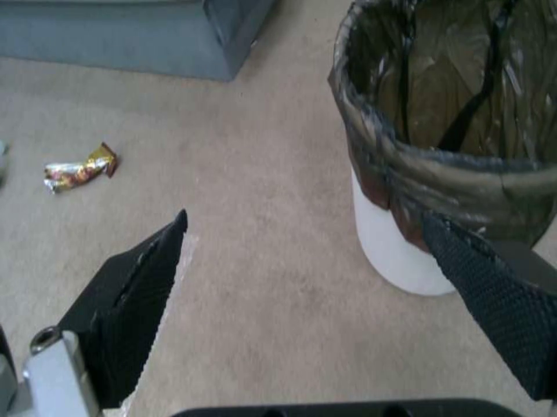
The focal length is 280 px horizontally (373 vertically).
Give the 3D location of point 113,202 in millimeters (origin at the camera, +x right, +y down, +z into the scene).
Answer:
(-390, -18, 673)

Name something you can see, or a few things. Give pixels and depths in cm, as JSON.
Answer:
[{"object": "snack wrapper", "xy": [80, 169], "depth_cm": 72.3}, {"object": "trash bin", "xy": [394, 255], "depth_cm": 38.4}]

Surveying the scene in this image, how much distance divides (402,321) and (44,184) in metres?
0.893

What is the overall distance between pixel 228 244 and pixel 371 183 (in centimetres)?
32.3

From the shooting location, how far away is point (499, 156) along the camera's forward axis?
1.359 feet

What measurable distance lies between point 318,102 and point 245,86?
213 mm

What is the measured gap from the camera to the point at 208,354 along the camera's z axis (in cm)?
47.1

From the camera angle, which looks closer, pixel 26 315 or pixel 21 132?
pixel 26 315

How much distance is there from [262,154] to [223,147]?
0.110 metres

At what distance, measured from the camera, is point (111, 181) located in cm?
70.6

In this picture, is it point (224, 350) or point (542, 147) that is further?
point (224, 350)

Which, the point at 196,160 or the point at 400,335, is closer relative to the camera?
the point at 400,335

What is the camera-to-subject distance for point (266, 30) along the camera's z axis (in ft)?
2.737

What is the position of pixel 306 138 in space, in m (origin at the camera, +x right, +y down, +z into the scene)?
(0.063, -0.123, 0.630)

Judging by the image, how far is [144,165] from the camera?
2.307ft

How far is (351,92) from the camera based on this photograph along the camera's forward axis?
0.926ft

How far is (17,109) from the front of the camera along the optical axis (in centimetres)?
93.7

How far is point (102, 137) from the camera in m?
0.787
